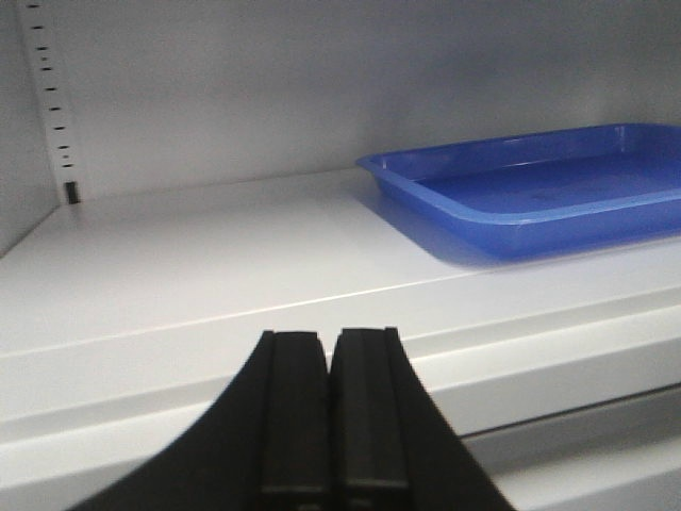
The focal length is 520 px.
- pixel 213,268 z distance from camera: 0.348 meters
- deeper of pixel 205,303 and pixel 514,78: pixel 514,78
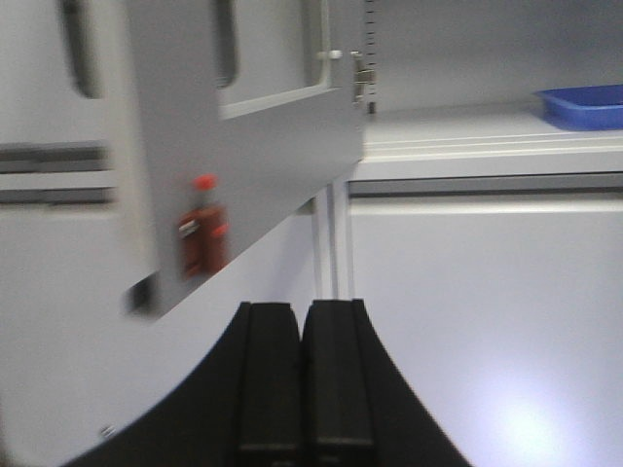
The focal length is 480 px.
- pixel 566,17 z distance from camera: 0.895 meters
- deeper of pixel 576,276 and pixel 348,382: pixel 576,276
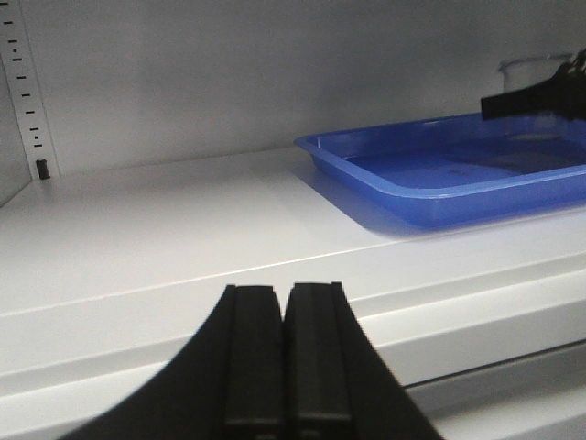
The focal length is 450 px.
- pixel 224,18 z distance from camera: 0.561 meters
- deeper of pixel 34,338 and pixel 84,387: pixel 34,338
